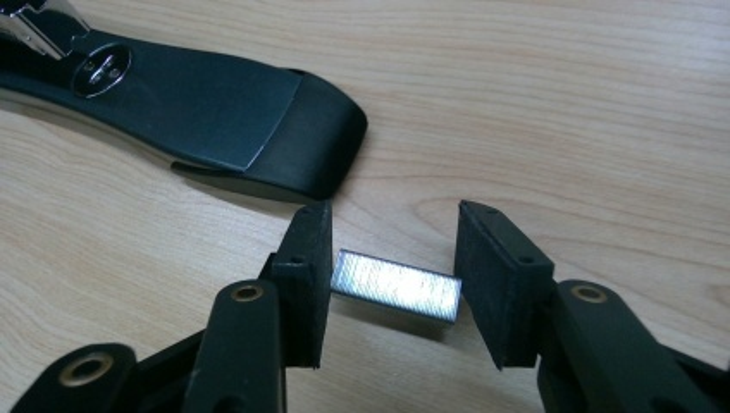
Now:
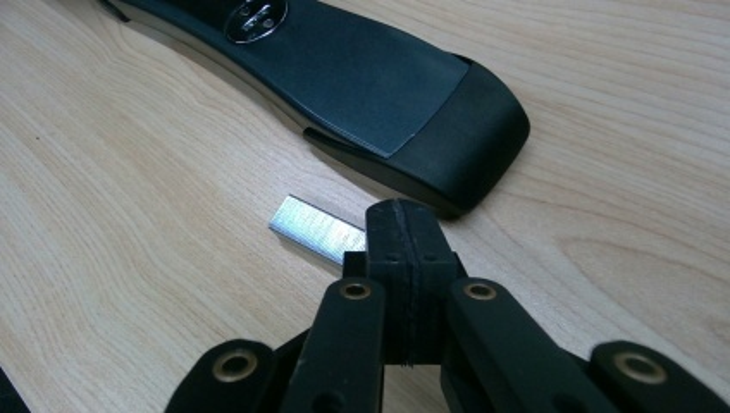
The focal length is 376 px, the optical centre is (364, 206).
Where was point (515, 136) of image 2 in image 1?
[355, 128]
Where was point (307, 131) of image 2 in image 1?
[173, 165]
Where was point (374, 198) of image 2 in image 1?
[250, 211]
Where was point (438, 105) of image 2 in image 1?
[281, 116]
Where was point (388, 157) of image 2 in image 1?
[244, 171]
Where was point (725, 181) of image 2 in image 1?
[523, 127]
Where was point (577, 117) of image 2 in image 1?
[408, 100]
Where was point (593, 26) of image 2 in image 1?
[408, 22]
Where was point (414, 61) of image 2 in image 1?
[254, 81]
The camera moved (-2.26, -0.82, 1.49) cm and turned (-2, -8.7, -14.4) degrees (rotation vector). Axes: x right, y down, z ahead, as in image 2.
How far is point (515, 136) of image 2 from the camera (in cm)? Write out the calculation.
In image 1: (355, 128)
Lens distortion: small
Corrected for the turn = (355, 128) rotated by (2, 8.7, 14.4) degrees = (434, 121)
Disparity in x = 434 − 515 = -81 px
Pixels from centre = 434 − 364 = 70 px
Depth = (focal length × move right − pixels from centre × move ahead) ÷ disparity = (376 × (-2.26) − 70 × 1.49) ÷ (-81) = (-849.76 − 104.3) ÷ (-81) = -954.06 ÷ (-81) = 11.8 cm
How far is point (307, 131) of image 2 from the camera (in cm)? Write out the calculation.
In image 1: (173, 165)
Lens distortion: small
Corrected for the turn = (173, 165) rotated by (2, 8.7, 14.4) degrees = (255, 118)
Disparity in x = 255 − 307 = -52 px
Pixels from centre = 255 − 364 = -109 px
Depth = (focal length × move right − pixels from centre × move ahead) ÷ disparity = (376 × (-2.26) − (-109) × 1.49) ÷ (-52) = (-849.76 − (-162.41)) ÷ (-52) = -687.35 ÷ (-52) = 13.2 cm
